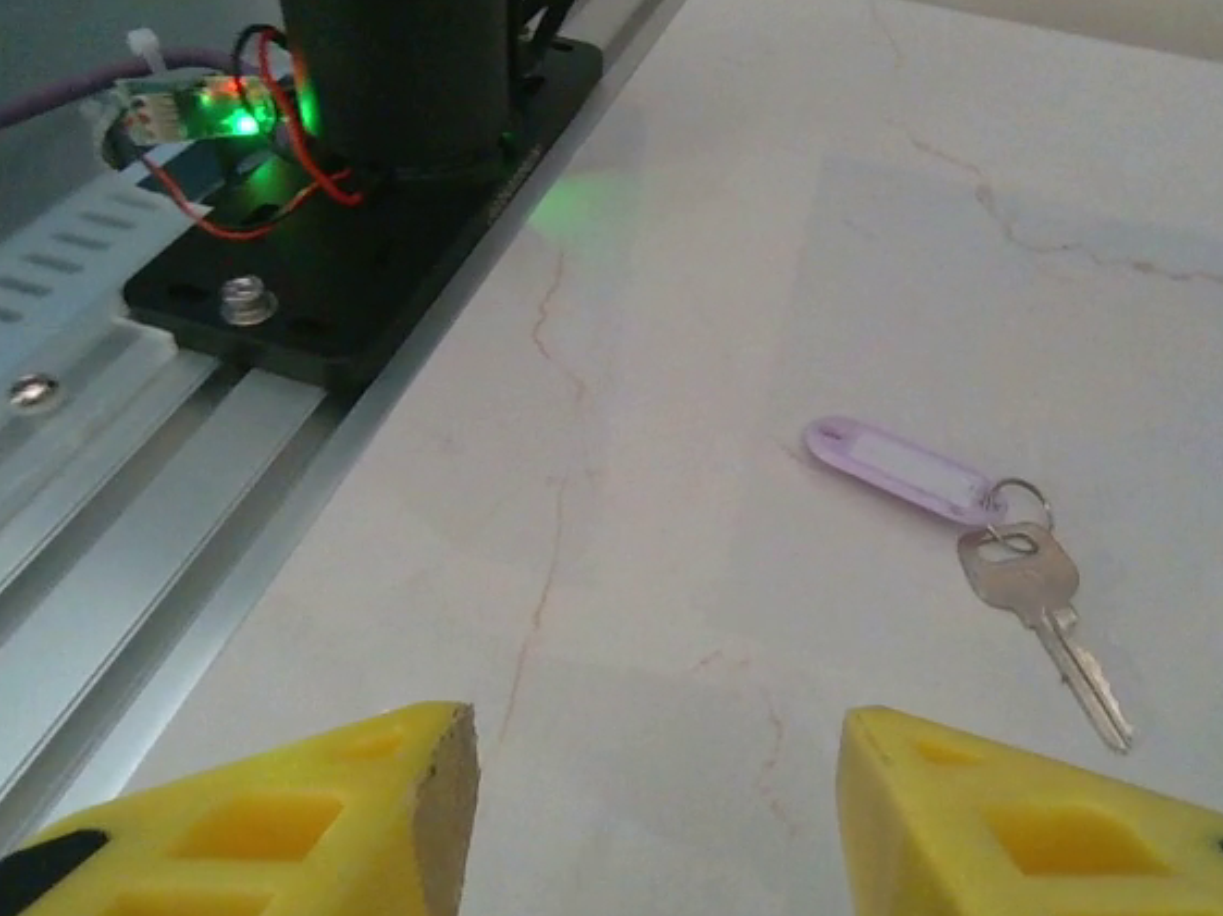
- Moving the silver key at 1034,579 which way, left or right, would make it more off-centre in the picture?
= right
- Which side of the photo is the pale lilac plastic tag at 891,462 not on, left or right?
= left
